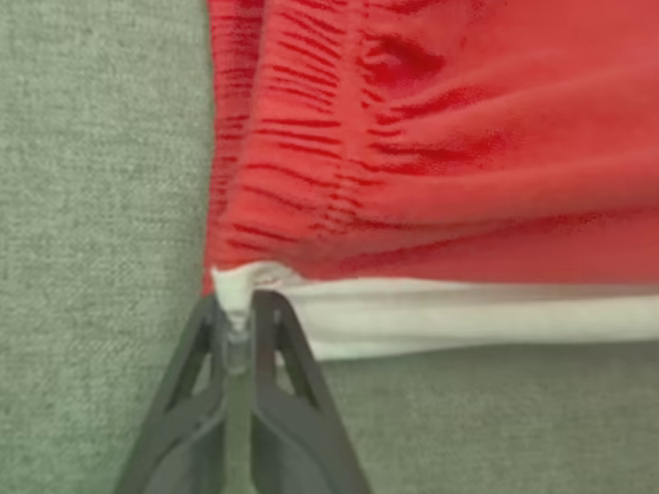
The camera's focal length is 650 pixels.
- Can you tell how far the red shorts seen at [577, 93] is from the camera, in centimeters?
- 15.6 cm
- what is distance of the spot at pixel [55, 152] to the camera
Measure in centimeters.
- 11.0 cm
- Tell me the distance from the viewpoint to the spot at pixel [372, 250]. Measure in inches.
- 5.0 in
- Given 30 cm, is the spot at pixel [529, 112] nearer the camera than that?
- Yes
